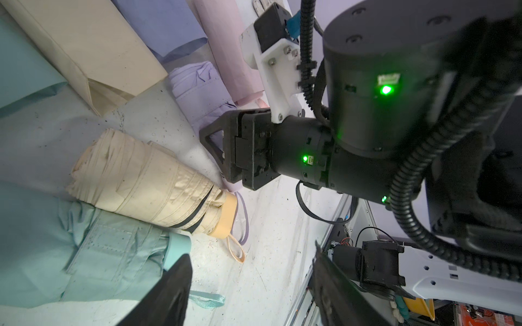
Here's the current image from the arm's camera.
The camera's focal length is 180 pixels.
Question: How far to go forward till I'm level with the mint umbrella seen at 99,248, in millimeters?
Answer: Estimated 28 mm.

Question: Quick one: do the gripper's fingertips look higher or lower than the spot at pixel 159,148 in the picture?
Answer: In the picture, the gripper's fingertips appear lower than the spot at pixel 159,148.

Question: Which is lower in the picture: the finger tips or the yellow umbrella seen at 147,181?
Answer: The finger tips are lower in the picture.

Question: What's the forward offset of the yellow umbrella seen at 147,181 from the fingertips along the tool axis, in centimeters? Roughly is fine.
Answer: I'd say 7 cm.

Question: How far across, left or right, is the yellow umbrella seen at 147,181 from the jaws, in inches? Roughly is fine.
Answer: 4 in left, approximately.

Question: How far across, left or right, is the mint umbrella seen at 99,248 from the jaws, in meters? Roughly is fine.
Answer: Probably 0.11 m left.

